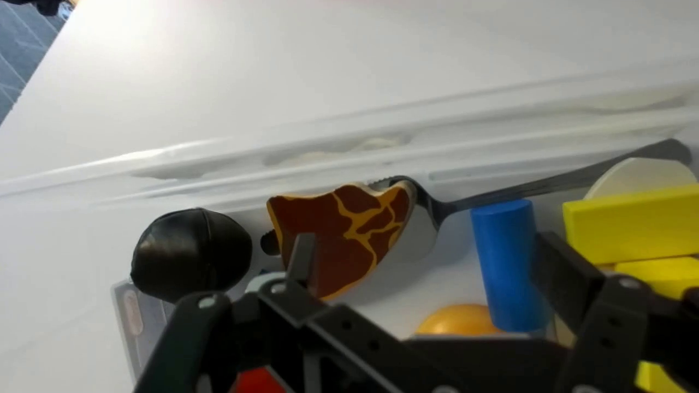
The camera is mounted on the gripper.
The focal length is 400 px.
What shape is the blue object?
The blue object is a cylinder.

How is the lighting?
The lighting is uneven, with a bright glow on the white surface at the top and dimmer areas near the gripper.

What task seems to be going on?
A gripper seems to be reaching into a container of assorted small objects, perhaps to pick one up.

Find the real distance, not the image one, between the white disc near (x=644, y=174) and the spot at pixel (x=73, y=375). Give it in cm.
40.3 cm or so.

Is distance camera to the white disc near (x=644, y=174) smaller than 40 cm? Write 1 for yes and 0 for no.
1

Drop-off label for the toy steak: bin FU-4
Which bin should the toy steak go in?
The toy steak should go in bin FU-4.

